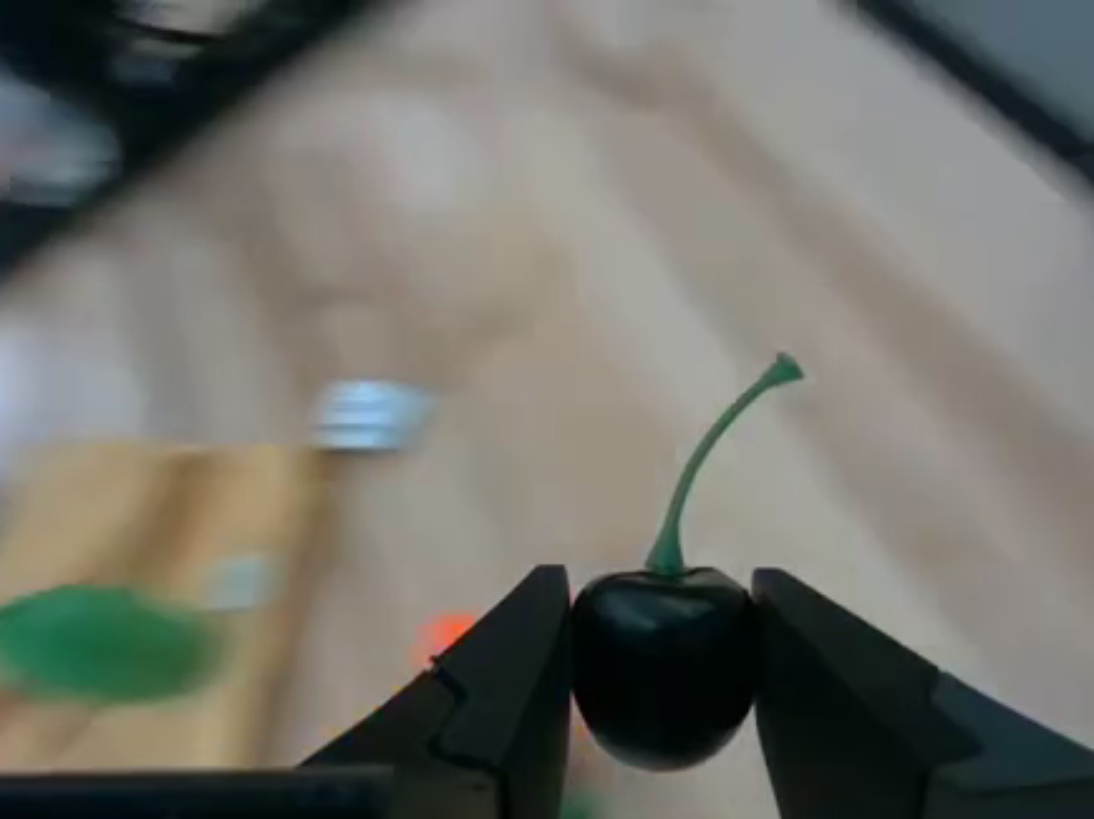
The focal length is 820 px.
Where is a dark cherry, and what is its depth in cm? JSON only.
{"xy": [666, 671], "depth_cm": 9.6}
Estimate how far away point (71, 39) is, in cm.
47.5
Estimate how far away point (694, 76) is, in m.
0.41
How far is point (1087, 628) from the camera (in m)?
0.25
